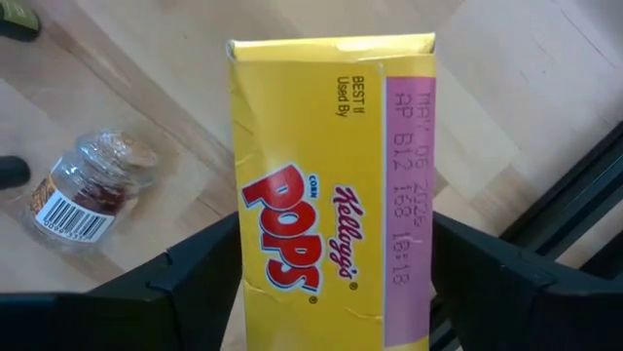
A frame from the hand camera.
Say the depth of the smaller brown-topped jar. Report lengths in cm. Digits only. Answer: 14.8
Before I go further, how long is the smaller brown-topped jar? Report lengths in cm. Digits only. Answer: 6.1
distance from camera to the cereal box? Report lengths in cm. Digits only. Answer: 6.1
